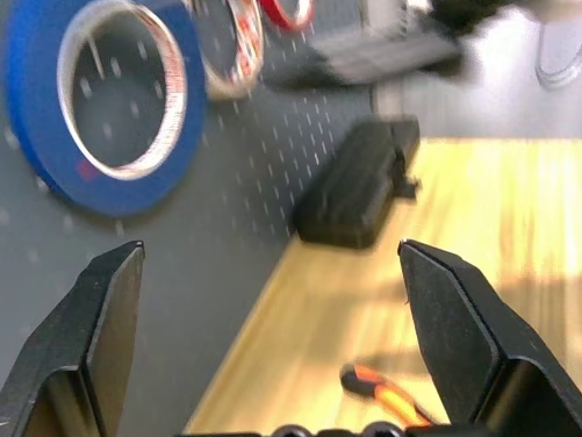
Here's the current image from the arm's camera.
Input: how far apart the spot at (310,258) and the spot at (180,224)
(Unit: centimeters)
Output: 18.5 centimetres
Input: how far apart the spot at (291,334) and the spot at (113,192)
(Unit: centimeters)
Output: 21.2 centimetres
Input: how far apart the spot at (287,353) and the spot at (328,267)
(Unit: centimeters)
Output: 11.3 centimetres
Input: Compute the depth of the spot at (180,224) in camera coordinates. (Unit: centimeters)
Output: 33.9 centimetres
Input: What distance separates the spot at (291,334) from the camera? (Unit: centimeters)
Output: 40.5 centimetres
